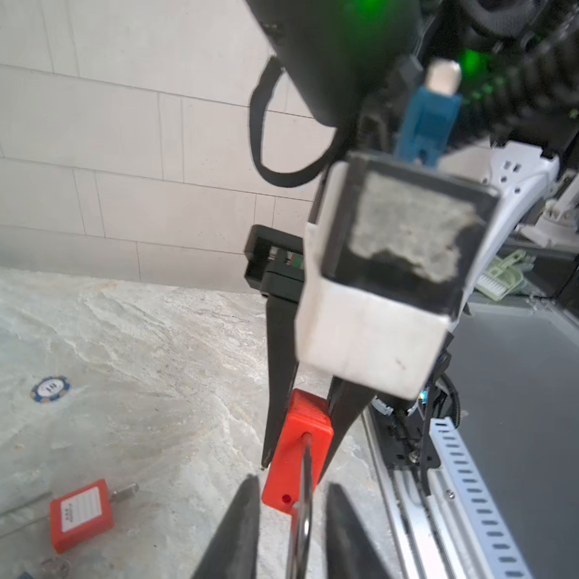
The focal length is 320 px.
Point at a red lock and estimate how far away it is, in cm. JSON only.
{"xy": [306, 419], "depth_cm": 13.4}
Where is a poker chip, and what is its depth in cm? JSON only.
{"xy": [52, 387], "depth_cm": 41.8}
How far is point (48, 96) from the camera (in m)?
0.530
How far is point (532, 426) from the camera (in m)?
0.480
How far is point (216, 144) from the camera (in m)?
0.582
